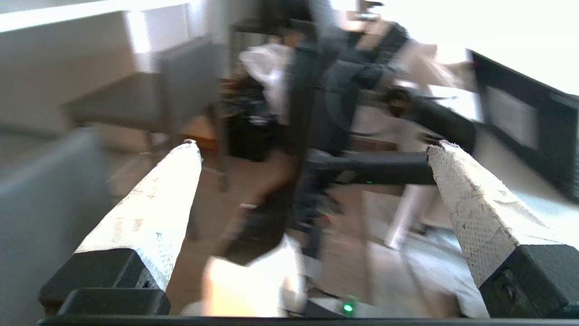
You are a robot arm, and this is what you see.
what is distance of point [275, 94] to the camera approximately 177 cm
